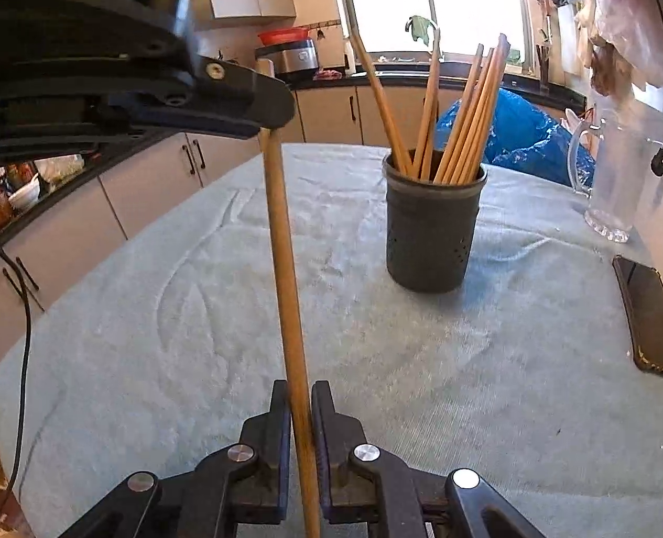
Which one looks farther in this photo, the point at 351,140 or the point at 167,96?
the point at 351,140

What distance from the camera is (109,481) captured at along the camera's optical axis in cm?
14.1

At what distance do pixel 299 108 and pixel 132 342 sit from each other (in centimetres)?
167.2

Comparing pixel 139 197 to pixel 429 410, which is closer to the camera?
pixel 429 410

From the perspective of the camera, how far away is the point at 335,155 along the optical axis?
567 millimetres

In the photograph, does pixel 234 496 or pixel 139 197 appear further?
pixel 139 197

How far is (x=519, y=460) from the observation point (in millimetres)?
145

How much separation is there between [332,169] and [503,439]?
451 mm

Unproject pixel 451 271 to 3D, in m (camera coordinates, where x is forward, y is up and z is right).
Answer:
(0.254, 0.000, 0.099)

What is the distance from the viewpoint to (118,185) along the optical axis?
88.5cm

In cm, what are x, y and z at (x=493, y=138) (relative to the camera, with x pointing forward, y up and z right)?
(68.3, 33.1, 40.6)

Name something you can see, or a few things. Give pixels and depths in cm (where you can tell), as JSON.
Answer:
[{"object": "pale blue cloth-covered table", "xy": [208, 310], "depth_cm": 27.3}, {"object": "dark perforated holder", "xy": [431, 226], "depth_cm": 22.8}, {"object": "single wooden chopstick", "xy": [289, 279], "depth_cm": 9.7}, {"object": "phone", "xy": [651, 318]}]

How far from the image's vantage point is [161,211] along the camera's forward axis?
1071 mm

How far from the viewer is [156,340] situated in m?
0.248

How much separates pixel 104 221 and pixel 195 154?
0.450 meters

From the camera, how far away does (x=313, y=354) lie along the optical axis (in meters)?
0.226

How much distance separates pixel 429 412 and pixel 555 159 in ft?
1.887

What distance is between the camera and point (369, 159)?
530 mm
